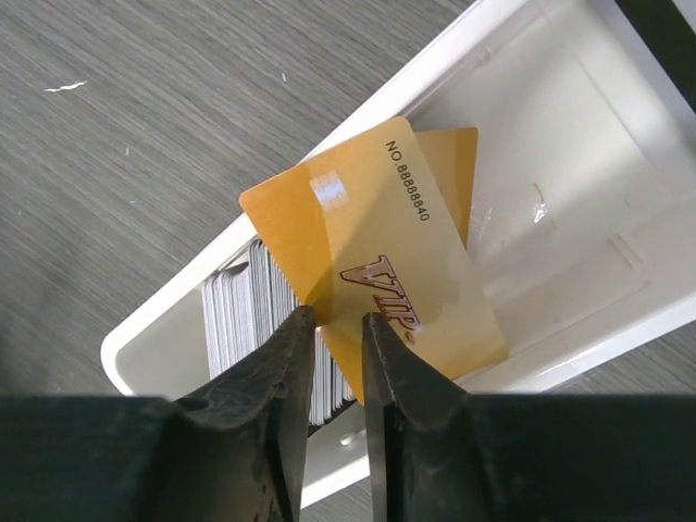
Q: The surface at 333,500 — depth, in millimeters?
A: ~258 millimeters
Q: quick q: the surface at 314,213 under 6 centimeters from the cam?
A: no
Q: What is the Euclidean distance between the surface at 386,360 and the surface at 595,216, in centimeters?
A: ~11.8 centimeters
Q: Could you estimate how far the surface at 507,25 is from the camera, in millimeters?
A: ~161 millimeters
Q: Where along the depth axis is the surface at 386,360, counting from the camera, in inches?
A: ~3.9 inches
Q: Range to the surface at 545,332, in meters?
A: ~0.163 meters
